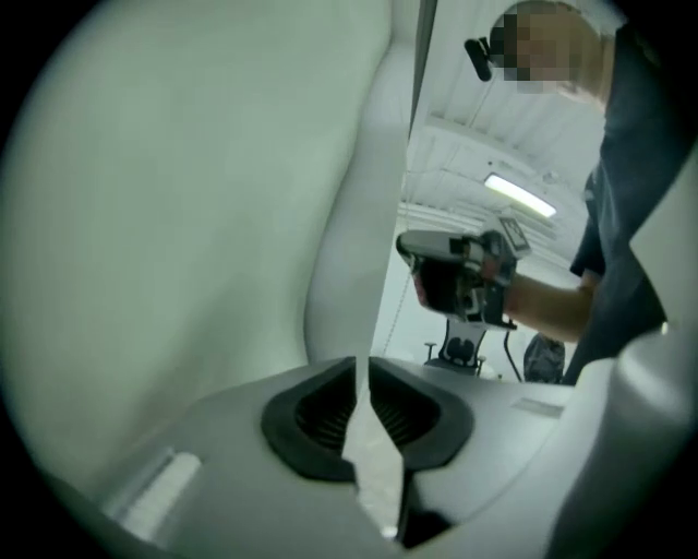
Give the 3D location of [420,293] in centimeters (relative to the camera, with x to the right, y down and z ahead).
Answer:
(8.2, 2.0, 19.3)

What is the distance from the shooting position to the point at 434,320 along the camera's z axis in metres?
2.296

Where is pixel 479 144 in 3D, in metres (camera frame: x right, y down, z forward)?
(1.146, -1.205, 1.023)

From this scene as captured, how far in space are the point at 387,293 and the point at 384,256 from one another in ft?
7.114

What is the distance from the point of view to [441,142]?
1.305m

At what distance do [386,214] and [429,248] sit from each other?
0.415 ft

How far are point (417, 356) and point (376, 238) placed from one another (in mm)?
2496

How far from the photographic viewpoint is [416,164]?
5.588ft

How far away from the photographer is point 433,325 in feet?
7.490

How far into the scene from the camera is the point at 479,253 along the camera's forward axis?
15.6cm

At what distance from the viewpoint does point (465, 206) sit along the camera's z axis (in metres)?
2.119

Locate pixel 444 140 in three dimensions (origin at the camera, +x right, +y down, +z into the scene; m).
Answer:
(0.936, -1.405, 1.266)

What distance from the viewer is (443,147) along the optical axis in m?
1.358

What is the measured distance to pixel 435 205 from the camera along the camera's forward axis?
2.406m

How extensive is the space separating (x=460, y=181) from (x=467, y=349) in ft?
6.782

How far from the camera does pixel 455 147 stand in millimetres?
1303
